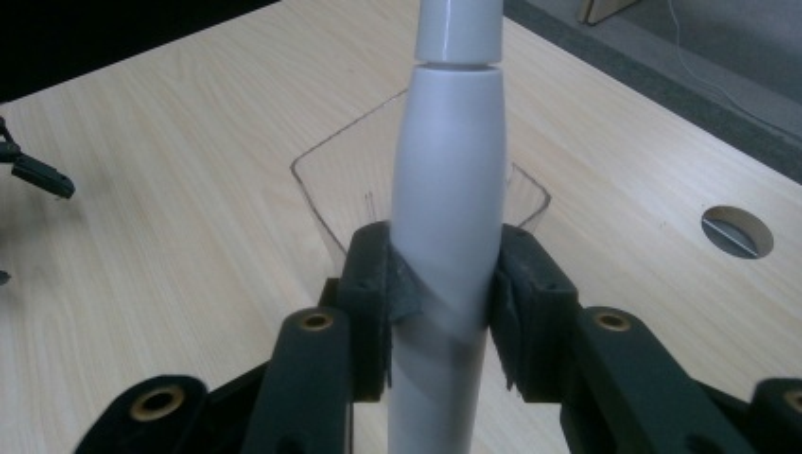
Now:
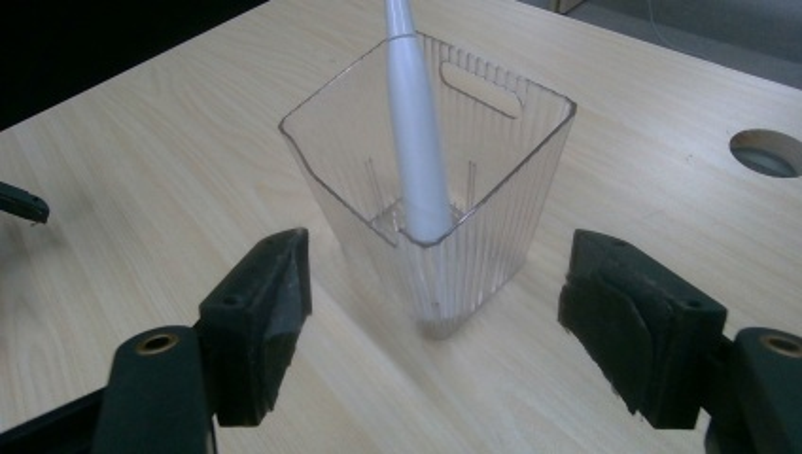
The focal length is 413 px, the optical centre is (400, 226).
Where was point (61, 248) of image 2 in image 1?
[78, 223]
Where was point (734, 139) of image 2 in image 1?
[708, 212]
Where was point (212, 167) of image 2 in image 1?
[225, 164]
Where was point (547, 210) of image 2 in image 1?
hidden
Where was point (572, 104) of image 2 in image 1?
[547, 196]
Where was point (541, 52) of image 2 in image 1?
[550, 93]
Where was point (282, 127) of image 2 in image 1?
[294, 168]
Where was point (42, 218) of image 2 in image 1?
[67, 195]
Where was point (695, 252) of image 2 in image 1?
[647, 317]
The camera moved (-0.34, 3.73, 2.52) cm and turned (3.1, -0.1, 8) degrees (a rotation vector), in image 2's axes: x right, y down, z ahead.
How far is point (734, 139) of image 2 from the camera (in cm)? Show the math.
In image 1: (708, 212)
Lens distortion: small
With the camera's turn undone = (708, 212) rotated by (-3.1, 0.1, -8) degrees = (705, 192)
Shift in y = 192 - 139 = 53 px
Pixels from centre = 192 - 226 = -34 px
Depth = (focal length * move down - pixels from centre * move ahead) / shift = (413 * 3.73 - (-34) * 2.52) / 53 = (1540.49 - (-85.68)) / 53 = 1626.17 / 53 = 30.7 cm
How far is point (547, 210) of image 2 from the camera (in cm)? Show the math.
In image 1: hidden, so can't triangulate
Estimated depth: about 28.1 cm
